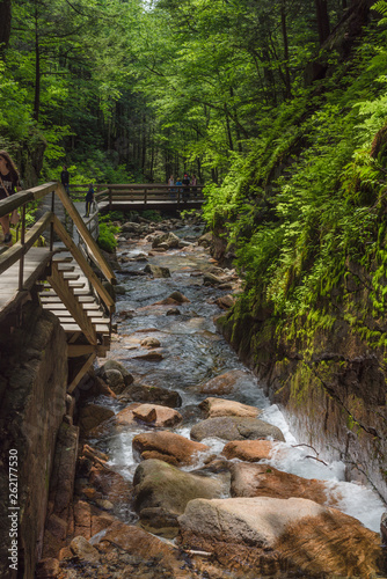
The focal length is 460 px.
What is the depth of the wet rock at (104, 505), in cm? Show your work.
Endpoints: (95, 503), (113, 506)
Physical size ≈ 22.6 cm
Size in pixels = √((113 - 95)² + (506 - 503)²) = 18 px
Distance = focal length × physical size / size in pixels = 460 × 22.6 / 18 = 577.6 cm
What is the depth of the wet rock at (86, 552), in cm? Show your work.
Endpoints: (72, 539), (97, 564)
Physical size ≈ 33.6 cm
Size in pixels = √((97 - 72)² + (564 - 539)²) = 35 px
Distance = focal length × physical size / size in pixels = 460 × 33.6 / 35 = 441.6 cm
